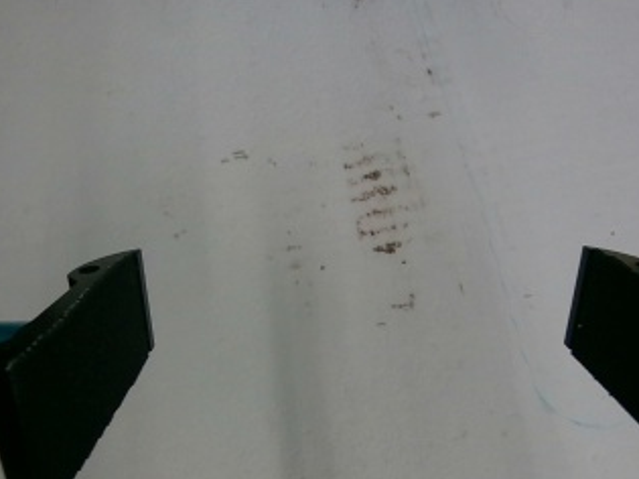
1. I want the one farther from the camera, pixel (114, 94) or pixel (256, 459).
Pixel (114, 94), I'd say.
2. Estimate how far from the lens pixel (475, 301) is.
About 25.2 cm from the camera.
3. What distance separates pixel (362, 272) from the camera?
Looks like 25.1 cm.
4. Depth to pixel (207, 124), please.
26.7 cm from the camera.
